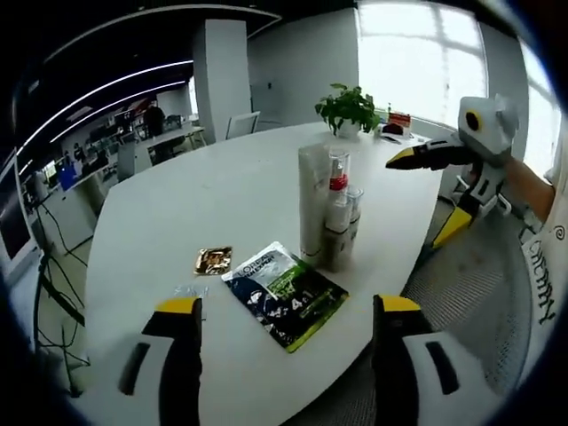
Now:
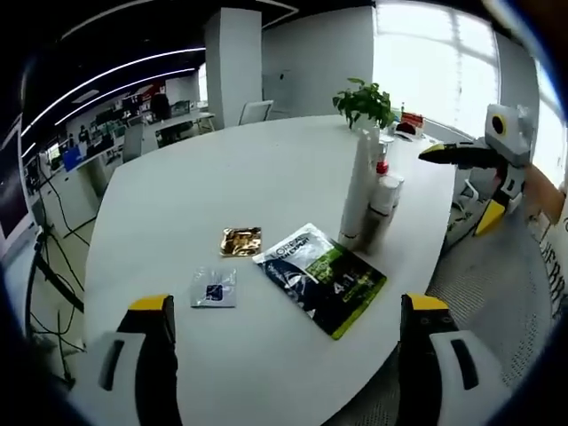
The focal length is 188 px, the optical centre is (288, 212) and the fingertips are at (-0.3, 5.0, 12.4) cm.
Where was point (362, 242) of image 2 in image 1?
[324, 259]
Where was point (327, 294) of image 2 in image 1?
[286, 310]
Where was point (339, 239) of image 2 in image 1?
[302, 256]
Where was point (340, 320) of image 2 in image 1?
[296, 335]
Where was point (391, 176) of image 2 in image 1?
[345, 192]
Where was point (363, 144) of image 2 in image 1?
[306, 165]
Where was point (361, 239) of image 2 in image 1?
[323, 256]
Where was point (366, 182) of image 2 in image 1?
[317, 202]
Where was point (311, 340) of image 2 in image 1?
[270, 353]
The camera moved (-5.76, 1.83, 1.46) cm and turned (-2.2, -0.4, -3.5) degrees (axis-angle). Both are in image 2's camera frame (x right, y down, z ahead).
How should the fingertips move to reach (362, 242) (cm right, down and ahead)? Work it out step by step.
Match in image 1: (324, 259)
Lens distortion: too large to triangulate
Depth ≈ 26.1 cm
Right of the camera ≈ 11.0 cm
Down from the camera ≈ 4.5 cm
Offset = (right, down, depth) − fingertips = (11.0, 4.5, 26.1) − (-0.3, 5.0, 12.4) = (11.3, -0.5, 13.7) cm
Would the fingertips close on that exact spot? no
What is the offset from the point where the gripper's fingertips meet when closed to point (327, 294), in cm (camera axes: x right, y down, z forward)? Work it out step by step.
Match in image 1: (286, 310)
Lens distortion: too large to triangulate
Depth ≈ 21.5 cm
Right of the camera ≈ 5.0 cm
Down from the camera ≈ 10.2 cm
Offset = (right, down, depth) − fingertips = (5.0, 10.2, 21.5) − (-0.3, 5.0, 12.4) = (5.3, 5.2, 9.1) cm
Would the fingertips close on that exact spot? no
